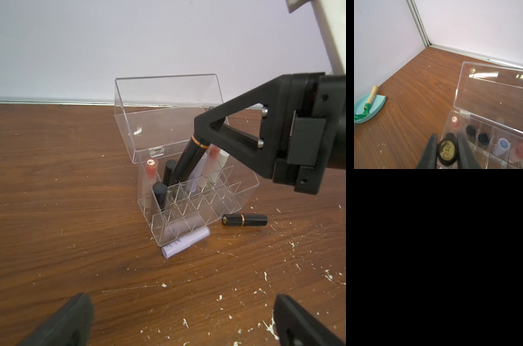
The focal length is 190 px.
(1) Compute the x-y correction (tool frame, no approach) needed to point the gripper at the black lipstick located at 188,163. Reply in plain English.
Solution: For the TCP to aim directly at the black lipstick located at 188,163, the required in-plane correction is 9 mm right and 13 mm up.
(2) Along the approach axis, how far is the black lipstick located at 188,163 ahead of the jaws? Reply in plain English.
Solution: Depth-wise, along the approach, the black lipstick located at 188,163 lies in front of the fingers by 143 mm.
